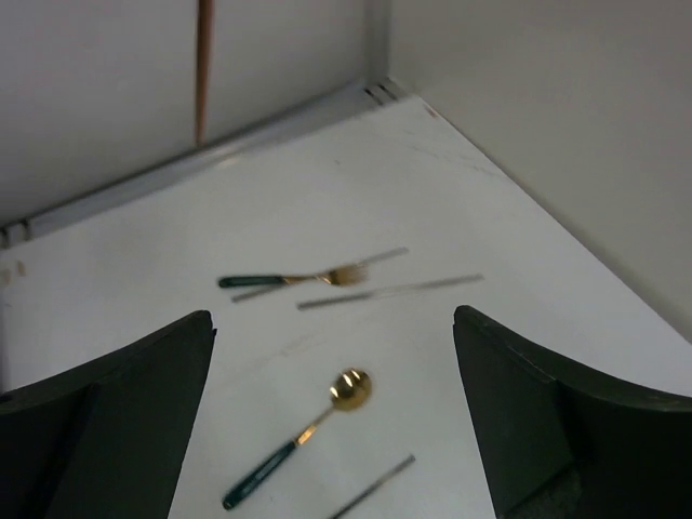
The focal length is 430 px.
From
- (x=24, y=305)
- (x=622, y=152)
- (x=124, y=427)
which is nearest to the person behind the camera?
(x=124, y=427)

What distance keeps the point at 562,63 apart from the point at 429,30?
24.9cm

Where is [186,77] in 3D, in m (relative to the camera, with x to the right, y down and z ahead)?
(-0.259, -0.297, 0.679)

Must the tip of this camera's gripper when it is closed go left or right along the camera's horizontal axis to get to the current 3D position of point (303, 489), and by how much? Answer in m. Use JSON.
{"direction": "left", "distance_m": 0.038}

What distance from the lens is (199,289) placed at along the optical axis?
1.773 feet

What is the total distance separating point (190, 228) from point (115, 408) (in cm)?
54.6

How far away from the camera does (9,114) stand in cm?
57.9

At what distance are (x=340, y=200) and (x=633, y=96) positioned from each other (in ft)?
1.20

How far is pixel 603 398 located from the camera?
2.70 inches

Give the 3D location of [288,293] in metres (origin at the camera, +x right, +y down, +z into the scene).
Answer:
(-0.075, 0.039, 0.534)

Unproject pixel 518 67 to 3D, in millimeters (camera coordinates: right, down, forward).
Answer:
(217, -248, 539)

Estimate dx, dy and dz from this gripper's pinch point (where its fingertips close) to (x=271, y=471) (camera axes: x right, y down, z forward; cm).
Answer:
(-6.9, 18.5, 26.5)

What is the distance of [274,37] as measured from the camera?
2.338ft

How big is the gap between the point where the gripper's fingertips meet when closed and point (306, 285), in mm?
393

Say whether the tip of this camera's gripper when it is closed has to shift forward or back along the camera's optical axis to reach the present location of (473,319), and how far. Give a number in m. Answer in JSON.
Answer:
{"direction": "back", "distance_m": 0.022}

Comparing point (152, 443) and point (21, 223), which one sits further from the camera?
point (21, 223)

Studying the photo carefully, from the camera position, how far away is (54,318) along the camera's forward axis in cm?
52.3

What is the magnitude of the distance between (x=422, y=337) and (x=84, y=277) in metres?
0.44

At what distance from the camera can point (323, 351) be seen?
489 millimetres

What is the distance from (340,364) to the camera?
0.48 metres

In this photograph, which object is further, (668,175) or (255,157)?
(255,157)

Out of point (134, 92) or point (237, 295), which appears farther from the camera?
point (134, 92)

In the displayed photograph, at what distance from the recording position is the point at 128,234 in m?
0.60

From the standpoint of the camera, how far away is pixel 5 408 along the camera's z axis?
6.9 cm

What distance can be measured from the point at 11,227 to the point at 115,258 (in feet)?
0.69

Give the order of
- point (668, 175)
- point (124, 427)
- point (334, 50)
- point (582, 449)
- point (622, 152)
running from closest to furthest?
point (582, 449), point (124, 427), point (668, 175), point (622, 152), point (334, 50)

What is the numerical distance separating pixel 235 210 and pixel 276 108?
0.996 ft
